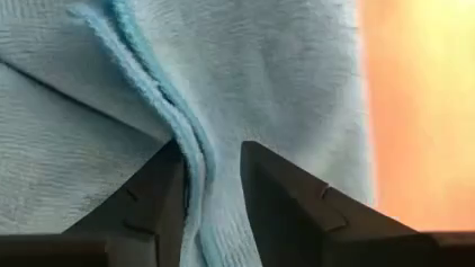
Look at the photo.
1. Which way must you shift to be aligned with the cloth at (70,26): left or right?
left
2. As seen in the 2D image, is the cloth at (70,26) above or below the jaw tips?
above
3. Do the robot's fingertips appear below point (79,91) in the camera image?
yes
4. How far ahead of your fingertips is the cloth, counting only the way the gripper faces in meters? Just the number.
0.025
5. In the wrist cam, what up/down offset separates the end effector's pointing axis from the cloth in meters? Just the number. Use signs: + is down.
-0.035
